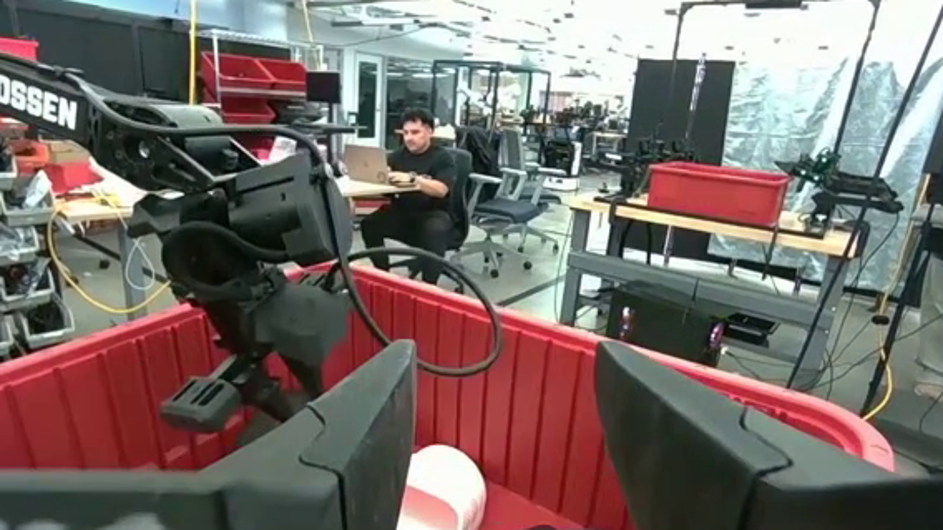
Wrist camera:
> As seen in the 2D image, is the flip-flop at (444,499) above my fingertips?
No.
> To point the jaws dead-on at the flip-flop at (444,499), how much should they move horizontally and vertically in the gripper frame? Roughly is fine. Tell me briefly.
You'd go 2 centimeters to the left and 31 centimeters down.
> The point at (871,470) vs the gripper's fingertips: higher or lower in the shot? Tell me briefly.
In the shot, the point at (871,470) appears lower than the gripper's fingertips.
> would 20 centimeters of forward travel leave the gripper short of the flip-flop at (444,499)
yes
